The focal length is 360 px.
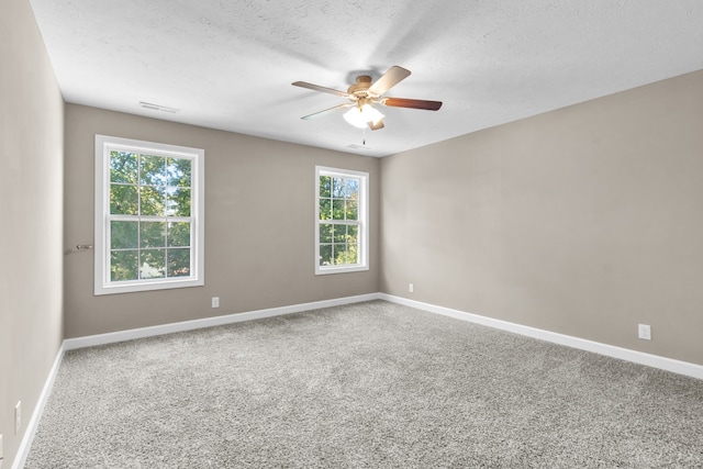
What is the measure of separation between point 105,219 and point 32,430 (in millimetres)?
2277

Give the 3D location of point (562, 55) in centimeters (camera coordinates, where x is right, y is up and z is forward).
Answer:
(152, 128, 257)

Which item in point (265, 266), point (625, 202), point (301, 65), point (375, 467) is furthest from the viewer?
point (265, 266)

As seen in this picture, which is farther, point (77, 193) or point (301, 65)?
point (77, 193)

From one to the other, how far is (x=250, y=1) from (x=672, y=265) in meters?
3.70

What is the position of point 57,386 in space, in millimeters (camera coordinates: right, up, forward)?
(-2175, -1122, 2654)

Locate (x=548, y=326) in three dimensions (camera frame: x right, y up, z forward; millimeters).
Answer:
(2092, -979, 3805)

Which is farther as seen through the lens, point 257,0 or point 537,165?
point 537,165

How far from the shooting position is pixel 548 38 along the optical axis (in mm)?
2352

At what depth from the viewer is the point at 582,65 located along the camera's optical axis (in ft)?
8.94

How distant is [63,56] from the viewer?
2621 mm

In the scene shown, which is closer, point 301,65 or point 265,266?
point 301,65

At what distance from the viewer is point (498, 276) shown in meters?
4.29

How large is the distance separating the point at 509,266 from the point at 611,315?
3.58 ft

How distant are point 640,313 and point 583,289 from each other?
1.57ft

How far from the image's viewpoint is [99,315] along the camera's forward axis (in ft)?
12.0

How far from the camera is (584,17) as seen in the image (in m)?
2.12

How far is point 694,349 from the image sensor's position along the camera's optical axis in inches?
112

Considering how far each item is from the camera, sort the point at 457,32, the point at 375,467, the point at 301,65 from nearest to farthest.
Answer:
the point at 375,467 → the point at 457,32 → the point at 301,65

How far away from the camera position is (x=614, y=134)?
328 centimetres

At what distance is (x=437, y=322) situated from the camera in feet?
14.9

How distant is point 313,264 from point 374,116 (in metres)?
2.77

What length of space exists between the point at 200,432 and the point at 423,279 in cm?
375
